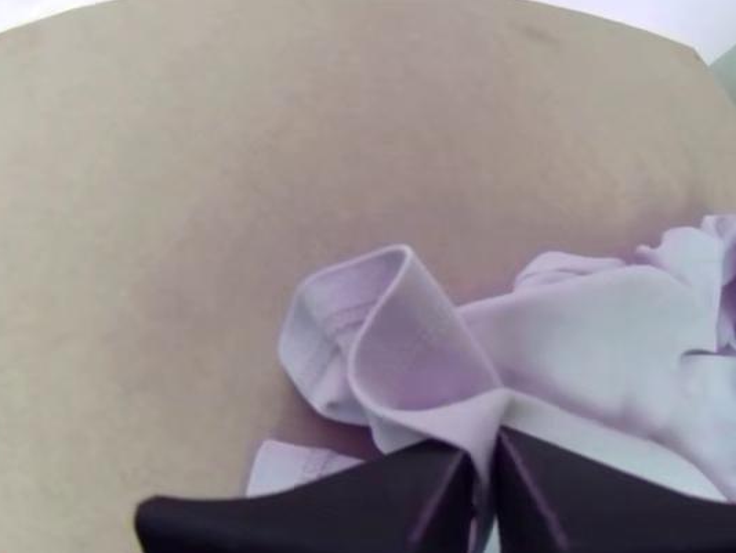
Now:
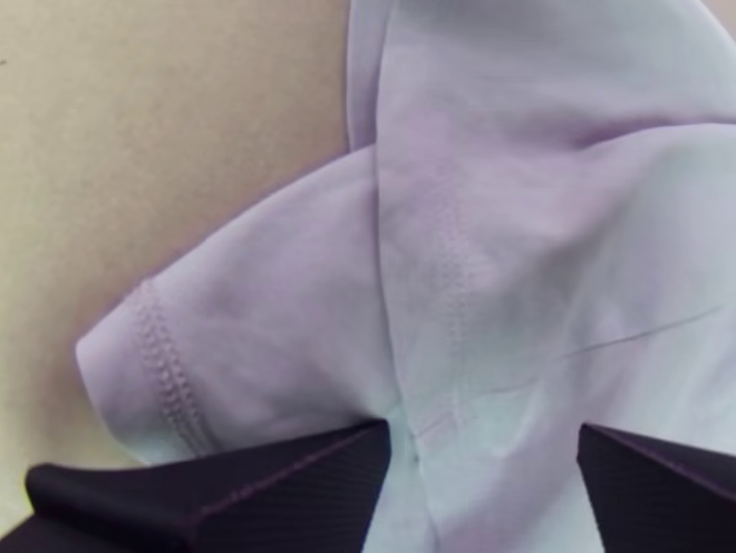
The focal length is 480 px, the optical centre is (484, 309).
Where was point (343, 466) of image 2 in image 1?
on the gripper
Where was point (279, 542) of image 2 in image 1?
on the gripper
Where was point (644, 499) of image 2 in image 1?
on the gripper
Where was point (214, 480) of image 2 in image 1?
on the gripper
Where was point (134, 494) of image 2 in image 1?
on the gripper
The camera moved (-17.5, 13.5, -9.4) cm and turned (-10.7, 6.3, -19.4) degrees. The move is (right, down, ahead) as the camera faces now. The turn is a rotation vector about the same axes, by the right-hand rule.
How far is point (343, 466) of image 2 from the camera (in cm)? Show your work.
In image 1: it moves with the camera, so can't triangulate
Depth by eye ~ 7.9 cm
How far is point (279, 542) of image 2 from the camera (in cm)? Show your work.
In image 1: it moves with the camera, so can't triangulate
Depth by eye ~ 5.7 cm
